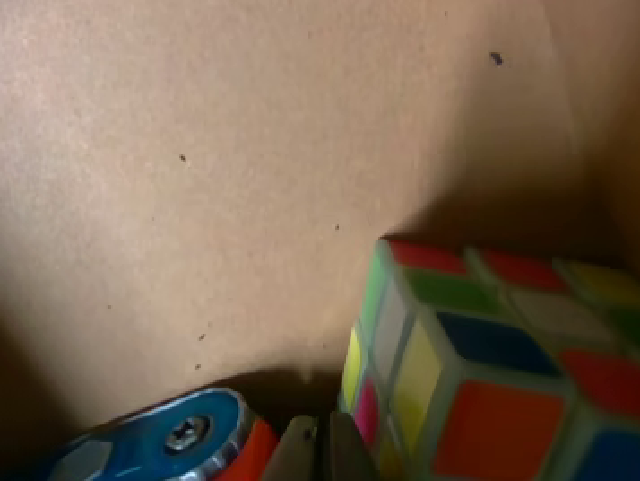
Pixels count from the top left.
**distance from camera to the surface at (581, 302)? (in cm)**
11 cm.

**What is the distance between the camera and the colour cube seen at (536, 401)? (in cm)**
8 cm.

**Checking: how far is the red toy seen at (137, 474) from my camera right now? (in cm)**
12 cm.

**Which is at a greater distance from the camera, the surface at (610, 404) or the surface at (51, 56)?**
The surface at (51, 56).

